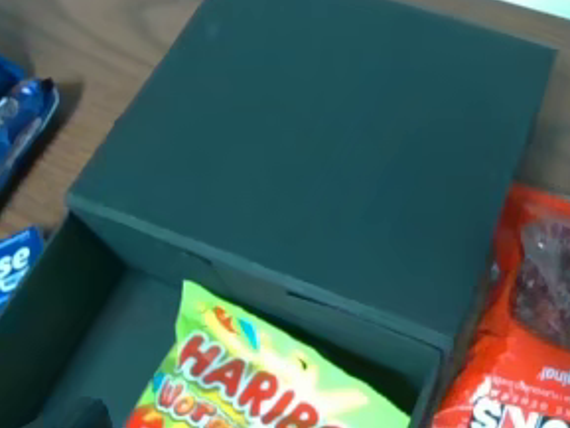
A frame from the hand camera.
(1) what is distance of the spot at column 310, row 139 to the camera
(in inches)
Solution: around 13 in
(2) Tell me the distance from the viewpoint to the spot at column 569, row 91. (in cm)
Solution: around 41 cm
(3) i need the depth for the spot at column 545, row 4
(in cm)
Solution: around 46 cm
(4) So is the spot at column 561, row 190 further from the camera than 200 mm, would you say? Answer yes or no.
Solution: yes
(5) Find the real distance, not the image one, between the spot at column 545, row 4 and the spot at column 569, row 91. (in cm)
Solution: around 9 cm
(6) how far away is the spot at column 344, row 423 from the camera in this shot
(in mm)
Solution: around 324 mm
